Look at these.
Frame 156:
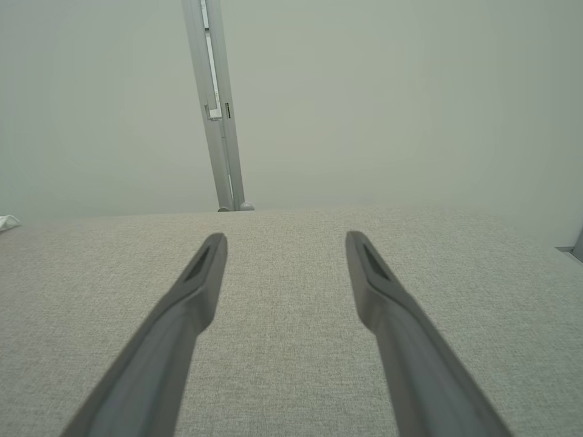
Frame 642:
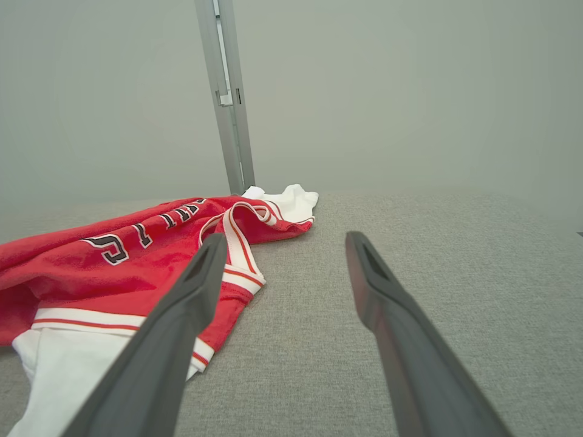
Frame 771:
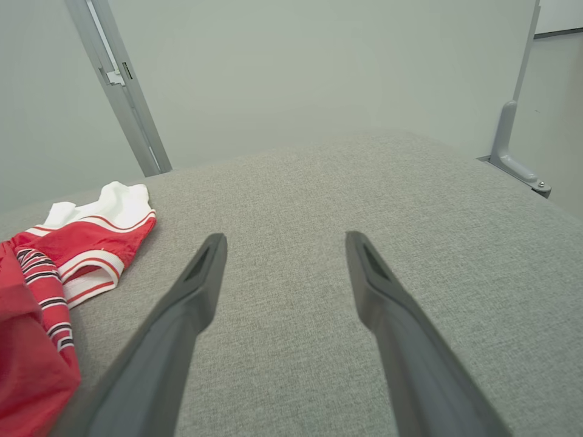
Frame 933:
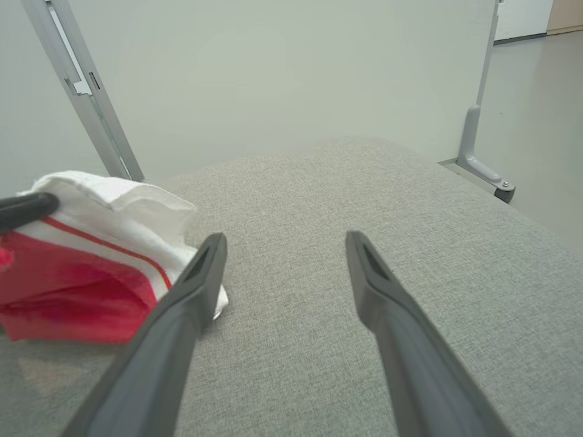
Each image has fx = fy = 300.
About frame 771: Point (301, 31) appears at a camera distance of 0.656 meters.
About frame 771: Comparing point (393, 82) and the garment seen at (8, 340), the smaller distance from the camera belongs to the garment seen at (8, 340).
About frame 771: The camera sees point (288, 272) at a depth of 0.241 meters.
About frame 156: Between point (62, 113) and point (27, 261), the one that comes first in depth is point (27, 261).
